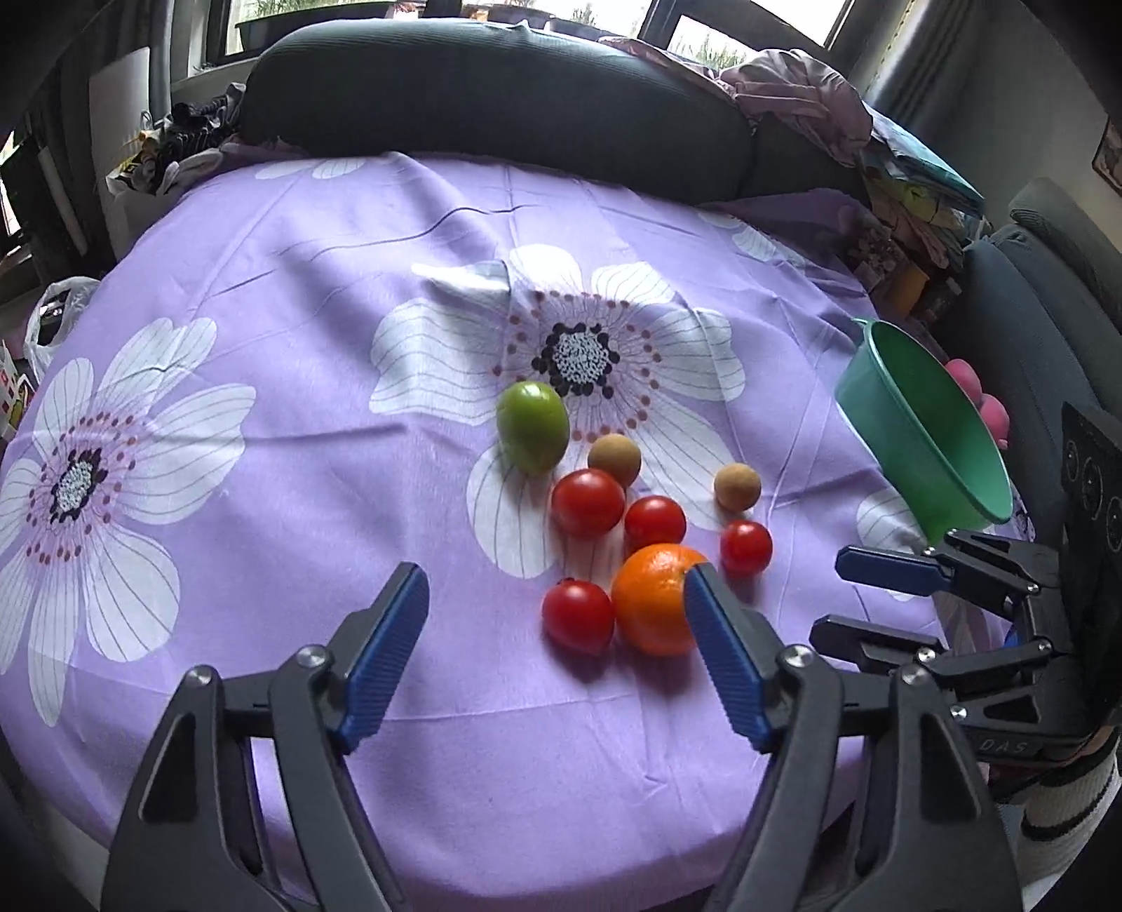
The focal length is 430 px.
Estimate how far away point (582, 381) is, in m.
0.23
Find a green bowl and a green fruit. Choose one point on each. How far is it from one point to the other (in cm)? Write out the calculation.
Green bowl: at (925, 435), depth ~ 19.5 cm
Green fruit: at (533, 426), depth ~ 18.9 cm
Offset in the image plane ~ 23.7 cm
Depth offset = 19.5 - 18.9 = 0.6 cm
Straight-line distance = sqrt(offset in the image plane**2 + depth offset**2) = sqrt(23.7**2 + 0.6**2) = 23.7 cm
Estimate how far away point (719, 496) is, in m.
0.22
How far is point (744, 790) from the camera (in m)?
0.11
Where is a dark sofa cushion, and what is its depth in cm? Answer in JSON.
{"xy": [490, 92], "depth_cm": 39.0}
